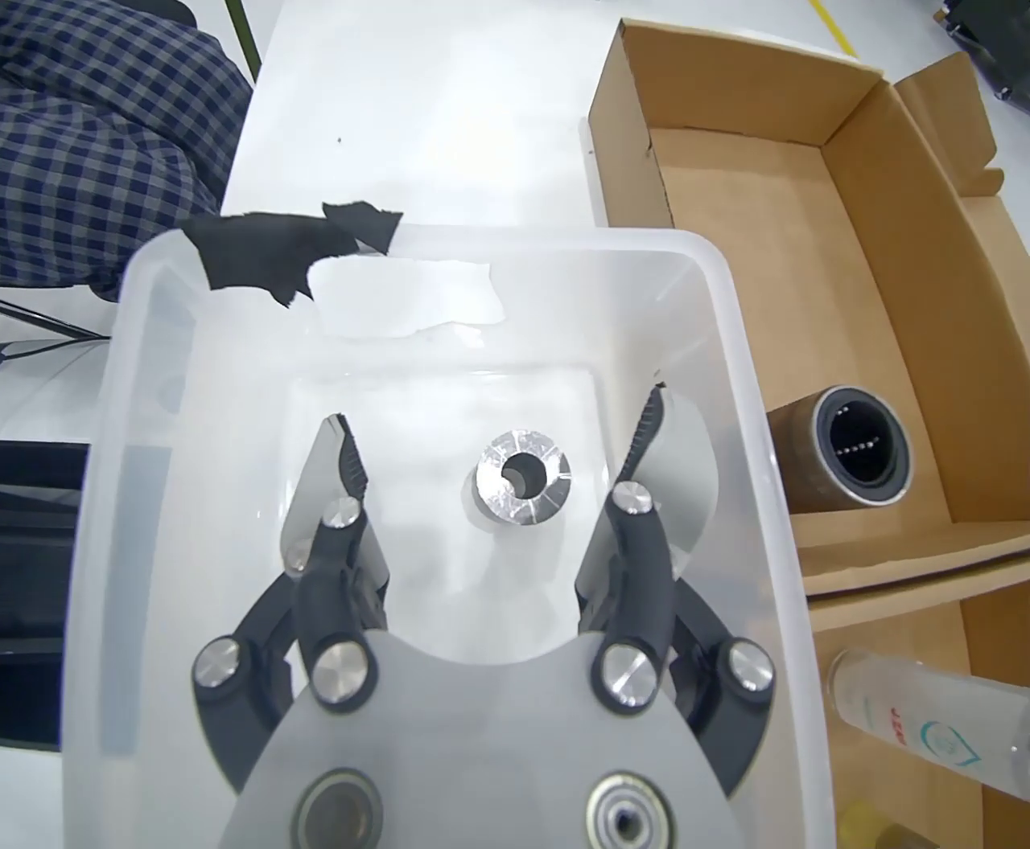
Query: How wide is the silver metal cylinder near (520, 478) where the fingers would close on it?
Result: About 3.8 centimetres
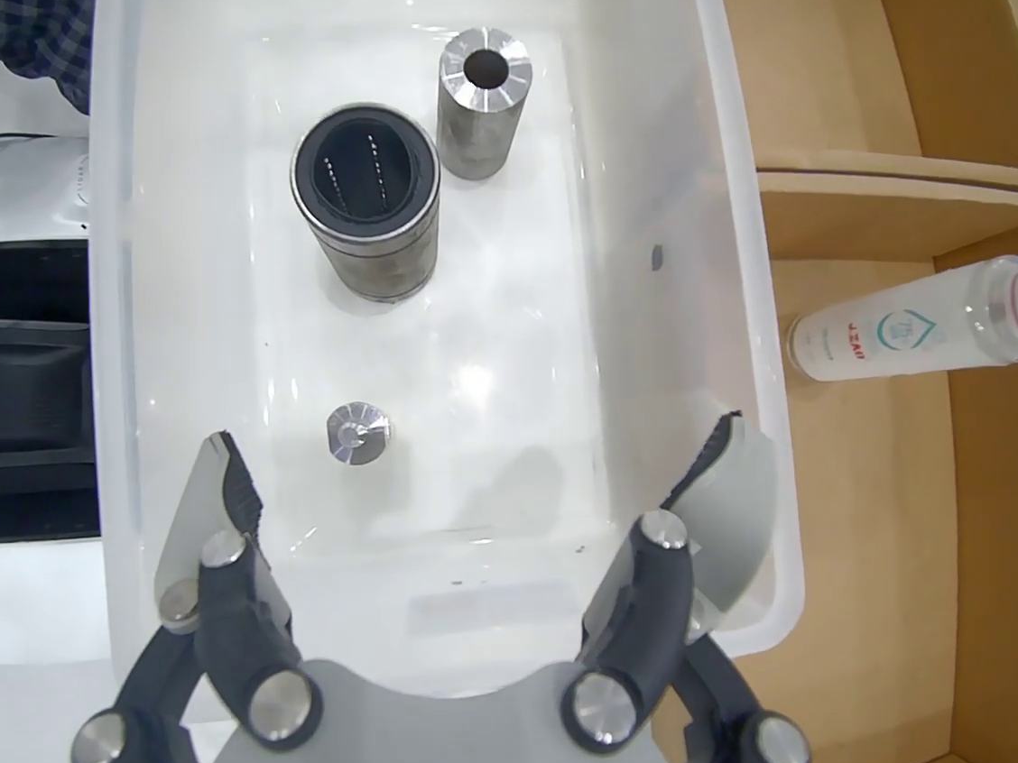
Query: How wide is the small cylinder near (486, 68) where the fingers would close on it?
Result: About 3.5 centimetres
